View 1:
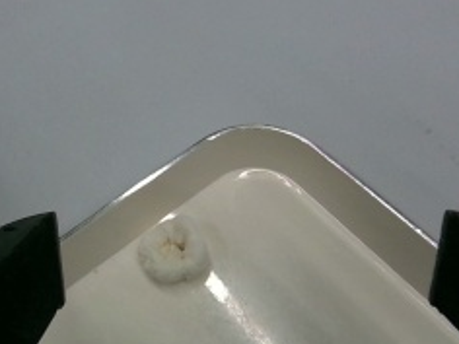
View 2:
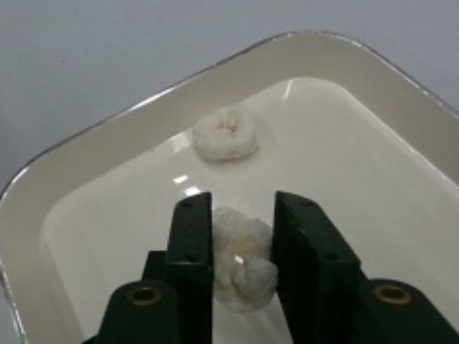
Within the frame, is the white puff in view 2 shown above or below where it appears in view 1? above
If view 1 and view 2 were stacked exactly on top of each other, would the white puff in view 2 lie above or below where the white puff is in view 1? above
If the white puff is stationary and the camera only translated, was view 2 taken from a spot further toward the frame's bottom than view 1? yes
